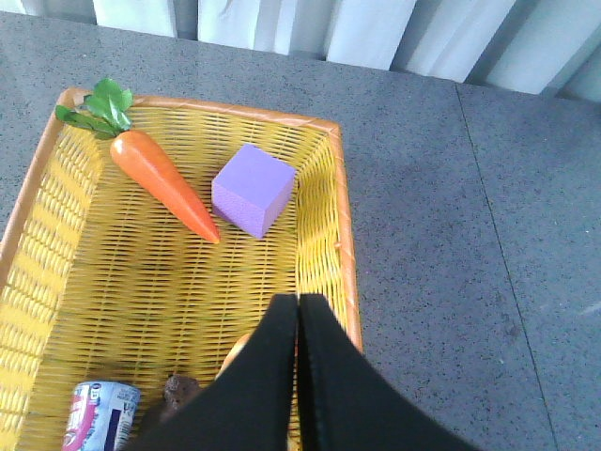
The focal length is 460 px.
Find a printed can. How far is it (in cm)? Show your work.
Pixel: (99, 415)
Edge pixels: (71, 411), (131, 425)
Size in pixels = sqrt((131 - 71)^2 + (425 - 411)^2) = 62 px
Physical size ≈ 4.3 cm
Depth = focal length * physical size / size in pixels = 460 * 4.3 / 62 = 31.9 cm
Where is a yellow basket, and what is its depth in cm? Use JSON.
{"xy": [344, 235], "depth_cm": 43.5}
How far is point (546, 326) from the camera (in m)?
0.51
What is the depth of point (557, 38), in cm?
63.7
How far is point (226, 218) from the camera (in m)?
0.47
